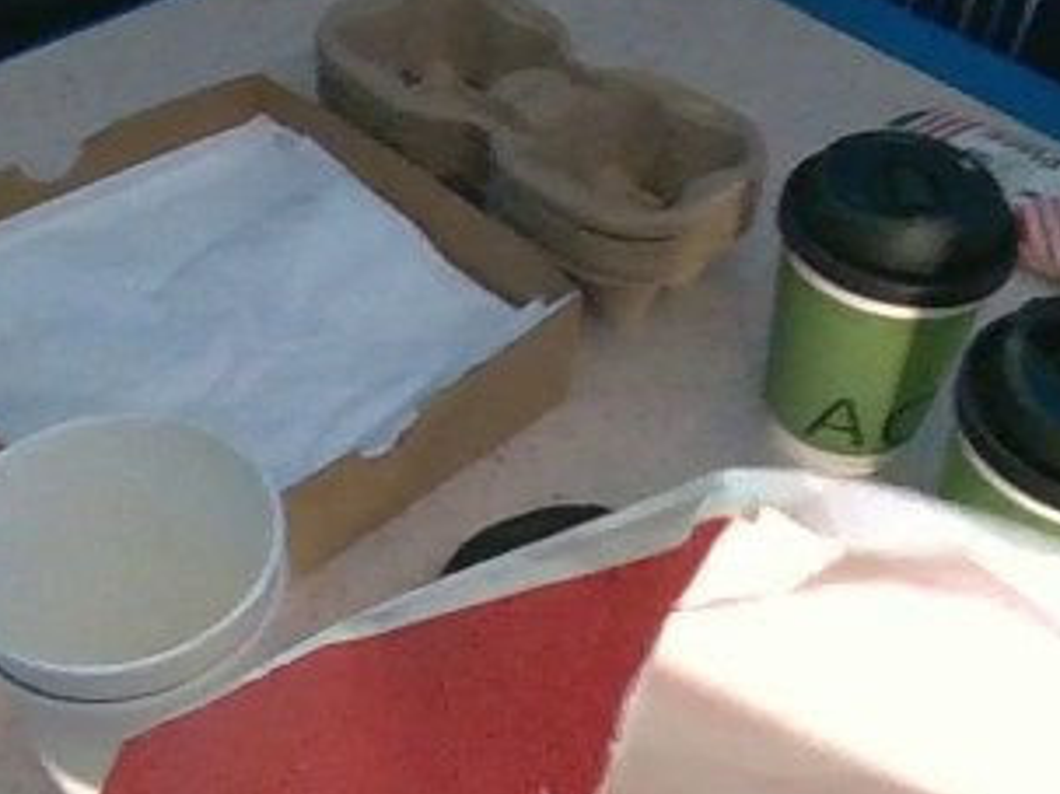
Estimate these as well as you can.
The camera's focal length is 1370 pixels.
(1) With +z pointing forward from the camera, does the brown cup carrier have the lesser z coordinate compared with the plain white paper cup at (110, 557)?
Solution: No.
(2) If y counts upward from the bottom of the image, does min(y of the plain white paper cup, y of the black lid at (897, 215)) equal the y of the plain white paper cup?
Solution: Yes.
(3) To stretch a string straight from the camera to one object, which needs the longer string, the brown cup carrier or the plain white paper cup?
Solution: The brown cup carrier.
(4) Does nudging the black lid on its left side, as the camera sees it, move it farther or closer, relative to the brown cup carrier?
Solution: Farther.
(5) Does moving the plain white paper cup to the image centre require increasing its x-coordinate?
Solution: Yes.
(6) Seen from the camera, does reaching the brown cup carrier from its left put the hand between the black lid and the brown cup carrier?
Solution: No.
